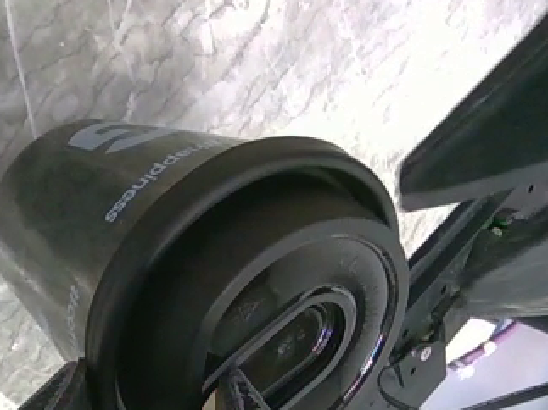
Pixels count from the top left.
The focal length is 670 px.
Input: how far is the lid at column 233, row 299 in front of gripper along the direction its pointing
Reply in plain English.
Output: Along the tool axis, the lid at column 233, row 299 sits beyond the tool tip by 0.7 centimetres.
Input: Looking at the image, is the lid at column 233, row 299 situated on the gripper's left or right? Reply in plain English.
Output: The lateral correction needed for the lid at column 233, row 299 is to the right.
